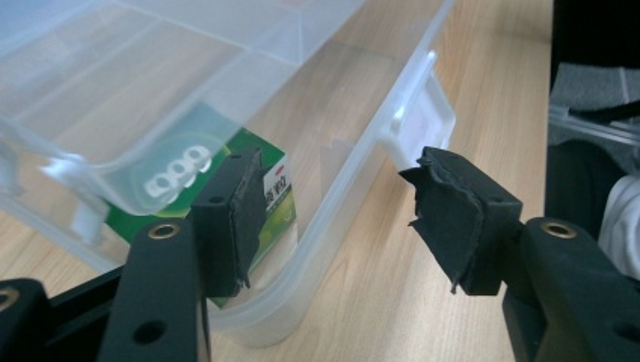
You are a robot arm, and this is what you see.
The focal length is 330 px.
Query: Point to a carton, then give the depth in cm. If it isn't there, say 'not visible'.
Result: [278, 199], 20.2 centimeters
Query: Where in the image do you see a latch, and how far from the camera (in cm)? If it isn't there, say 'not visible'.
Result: [421, 113], 20.3 centimeters
